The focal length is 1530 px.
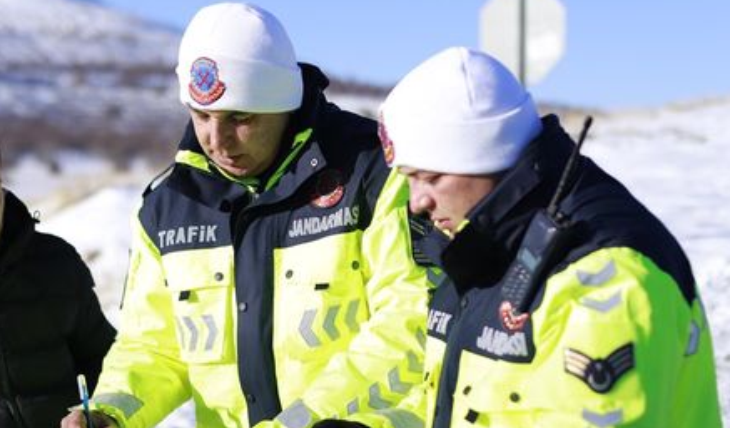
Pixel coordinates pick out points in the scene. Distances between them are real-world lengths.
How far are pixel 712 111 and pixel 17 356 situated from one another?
25294mm

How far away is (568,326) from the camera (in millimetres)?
3006

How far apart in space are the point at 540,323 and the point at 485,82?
0.56 m

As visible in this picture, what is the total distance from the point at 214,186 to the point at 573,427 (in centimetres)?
173

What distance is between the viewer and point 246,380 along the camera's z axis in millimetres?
4265

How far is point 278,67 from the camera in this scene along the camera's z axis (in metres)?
4.31

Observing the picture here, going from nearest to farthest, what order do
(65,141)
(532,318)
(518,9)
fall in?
(532,318), (518,9), (65,141)

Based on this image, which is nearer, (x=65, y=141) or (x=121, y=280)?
(x=121, y=280)

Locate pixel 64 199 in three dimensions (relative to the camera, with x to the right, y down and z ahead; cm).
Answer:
(-457, -22, 2314)

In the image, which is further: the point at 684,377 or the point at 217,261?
the point at 217,261

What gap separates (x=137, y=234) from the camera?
4.55 meters

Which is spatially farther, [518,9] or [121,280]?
[121,280]

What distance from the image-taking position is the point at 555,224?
3.07 metres

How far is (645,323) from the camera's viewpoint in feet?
9.65

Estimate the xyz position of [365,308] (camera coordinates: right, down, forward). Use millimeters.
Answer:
(0, 260, 4204)

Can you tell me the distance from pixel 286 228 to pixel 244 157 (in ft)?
0.76

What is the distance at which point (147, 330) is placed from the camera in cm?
445

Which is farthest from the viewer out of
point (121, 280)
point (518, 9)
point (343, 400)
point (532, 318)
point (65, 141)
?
point (65, 141)

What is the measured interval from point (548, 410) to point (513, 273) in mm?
304

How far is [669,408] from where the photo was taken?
3.05 metres

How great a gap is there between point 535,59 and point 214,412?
25.2 ft

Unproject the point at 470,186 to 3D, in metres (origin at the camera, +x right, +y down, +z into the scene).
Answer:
(0.23, -0.06, 3.31)

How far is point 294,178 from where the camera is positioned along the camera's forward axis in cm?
431
